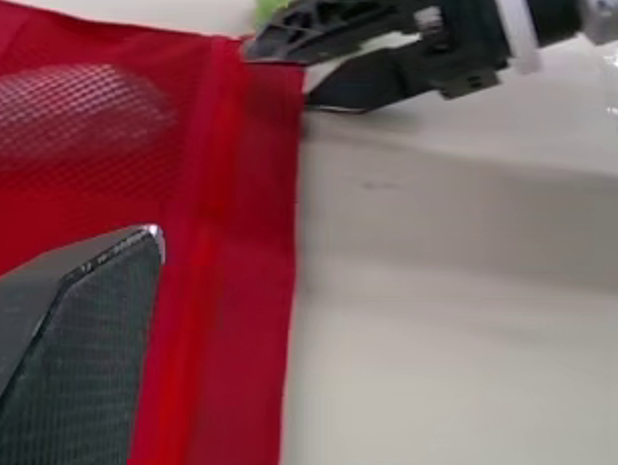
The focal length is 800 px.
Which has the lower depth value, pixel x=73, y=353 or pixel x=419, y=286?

pixel x=73, y=353

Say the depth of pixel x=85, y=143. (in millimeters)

around 339 mm

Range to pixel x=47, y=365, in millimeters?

around 71 mm

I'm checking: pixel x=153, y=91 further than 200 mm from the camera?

yes

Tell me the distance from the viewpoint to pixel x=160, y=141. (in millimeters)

around 343 mm

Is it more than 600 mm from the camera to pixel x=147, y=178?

no

